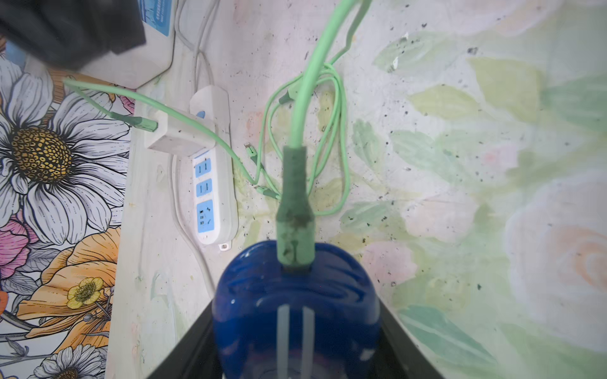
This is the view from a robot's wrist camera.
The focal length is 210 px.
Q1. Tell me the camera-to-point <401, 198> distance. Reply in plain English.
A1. The camera is 16.6 cm from point <401, 198>.

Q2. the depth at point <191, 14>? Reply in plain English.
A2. Estimated at 38.0 cm.

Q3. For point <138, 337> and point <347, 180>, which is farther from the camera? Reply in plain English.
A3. It would be point <138, 337>.

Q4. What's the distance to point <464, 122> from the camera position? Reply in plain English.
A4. It's roughly 14.7 cm from the lens.

